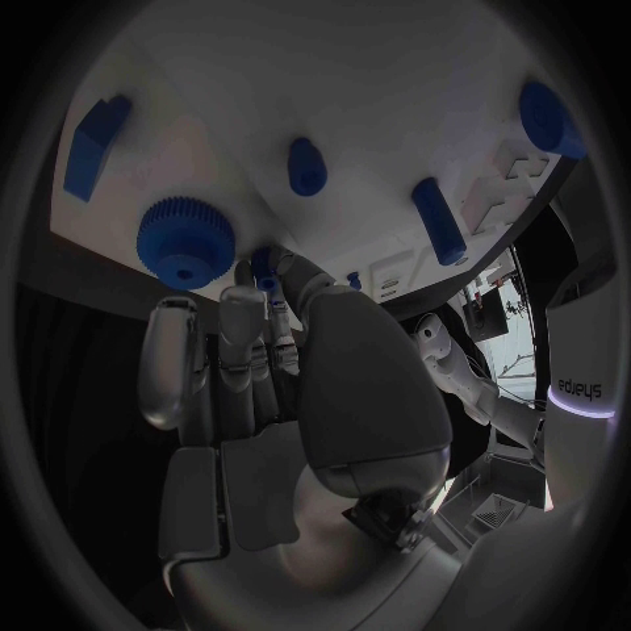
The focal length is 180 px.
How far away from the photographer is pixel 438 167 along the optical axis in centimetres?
6.6

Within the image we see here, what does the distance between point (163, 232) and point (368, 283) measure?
22.1 cm

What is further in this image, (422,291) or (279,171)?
(422,291)

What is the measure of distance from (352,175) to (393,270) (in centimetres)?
14.2

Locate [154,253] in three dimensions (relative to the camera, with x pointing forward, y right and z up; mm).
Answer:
(72, -86, 28)

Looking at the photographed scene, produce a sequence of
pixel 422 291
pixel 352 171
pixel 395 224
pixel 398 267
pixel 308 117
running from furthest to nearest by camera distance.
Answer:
pixel 422 291
pixel 398 267
pixel 395 224
pixel 352 171
pixel 308 117

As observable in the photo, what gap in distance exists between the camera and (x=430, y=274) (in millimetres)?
237

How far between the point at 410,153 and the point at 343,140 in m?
0.034

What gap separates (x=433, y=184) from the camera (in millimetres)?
72

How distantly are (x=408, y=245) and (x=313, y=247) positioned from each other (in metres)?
0.110

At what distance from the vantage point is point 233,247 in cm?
10.0

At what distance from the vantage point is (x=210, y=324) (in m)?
0.243

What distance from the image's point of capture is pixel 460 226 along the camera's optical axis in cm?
13.7

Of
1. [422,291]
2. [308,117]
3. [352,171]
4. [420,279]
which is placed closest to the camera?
[308,117]

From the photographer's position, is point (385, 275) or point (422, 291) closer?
point (385, 275)

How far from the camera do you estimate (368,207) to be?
88 mm

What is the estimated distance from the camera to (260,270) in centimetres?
12.2

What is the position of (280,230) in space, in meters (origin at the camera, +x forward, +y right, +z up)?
(0.112, -0.020, 0.046)

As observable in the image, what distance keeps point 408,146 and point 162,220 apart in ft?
0.382

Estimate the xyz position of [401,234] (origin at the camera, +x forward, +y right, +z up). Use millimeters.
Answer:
(142, 83, 59)

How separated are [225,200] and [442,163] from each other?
11.5 cm

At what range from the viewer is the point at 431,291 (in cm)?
36.2
